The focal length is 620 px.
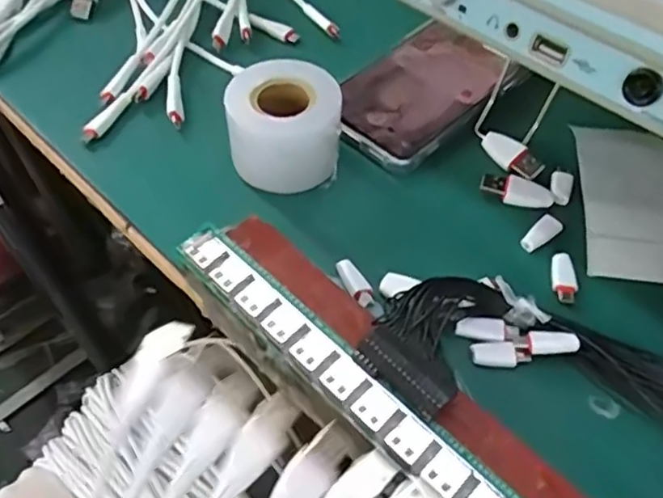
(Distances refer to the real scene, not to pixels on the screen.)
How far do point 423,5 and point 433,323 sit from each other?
0.143 meters

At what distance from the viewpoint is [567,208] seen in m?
0.321

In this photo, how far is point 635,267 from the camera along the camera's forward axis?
0.301 metres

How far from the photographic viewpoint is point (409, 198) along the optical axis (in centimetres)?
32.8

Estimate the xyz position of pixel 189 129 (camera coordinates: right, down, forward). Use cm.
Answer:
(-8.1, -6.8, 35.7)

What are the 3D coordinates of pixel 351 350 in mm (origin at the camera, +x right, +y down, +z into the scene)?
(8, 41, 249)

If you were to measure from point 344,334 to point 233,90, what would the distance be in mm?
139

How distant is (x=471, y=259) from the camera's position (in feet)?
1.008

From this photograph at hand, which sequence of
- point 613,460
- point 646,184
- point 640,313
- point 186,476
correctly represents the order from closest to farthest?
point 186,476 → point 613,460 → point 640,313 → point 646,184

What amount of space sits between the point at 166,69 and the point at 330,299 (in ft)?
0.650

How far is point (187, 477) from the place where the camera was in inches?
8.48

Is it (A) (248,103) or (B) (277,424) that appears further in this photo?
(A) (248,103)

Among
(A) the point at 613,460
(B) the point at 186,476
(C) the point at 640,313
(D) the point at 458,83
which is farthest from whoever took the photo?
(D) the point at 458,83

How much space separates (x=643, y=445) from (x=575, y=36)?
16.3 cm

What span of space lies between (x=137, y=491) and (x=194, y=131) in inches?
8.29

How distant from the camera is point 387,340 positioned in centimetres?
24.4

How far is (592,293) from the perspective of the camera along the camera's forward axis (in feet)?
0.958

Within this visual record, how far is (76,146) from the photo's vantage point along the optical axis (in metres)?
0.343

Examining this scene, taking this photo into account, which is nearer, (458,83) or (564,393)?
(564,393)

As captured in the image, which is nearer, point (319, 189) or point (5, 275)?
point (319, 189)

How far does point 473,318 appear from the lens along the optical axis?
0.275 m

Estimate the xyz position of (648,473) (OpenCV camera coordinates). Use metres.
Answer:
(0.123, 0.087, 0.242)

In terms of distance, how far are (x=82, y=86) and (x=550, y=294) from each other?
0.288 meters
